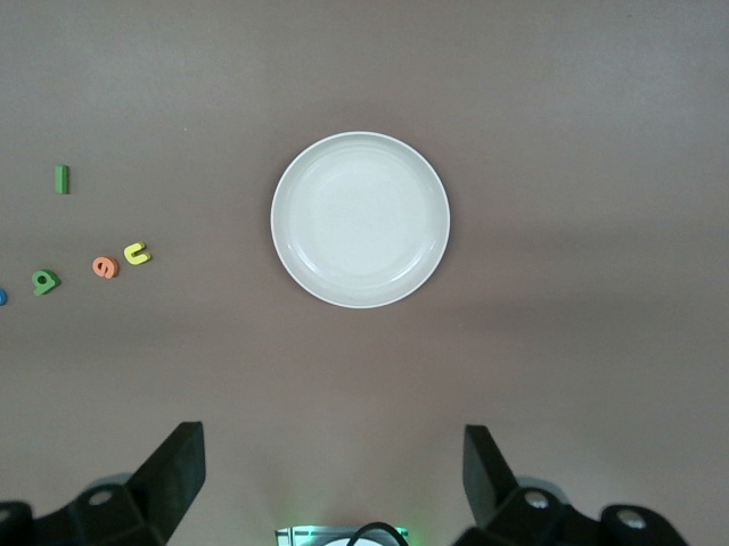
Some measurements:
Determine if the end effector, advanced 18 centimeters along its pointing direction, would still be short of the beige plate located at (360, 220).
A: Yes B: No
A
How far above or below the gripper's pointing line does the beige plate sit in the in-hand camera?
A: up: 8.2 centimeters B: down: 8.2 centimeters
A
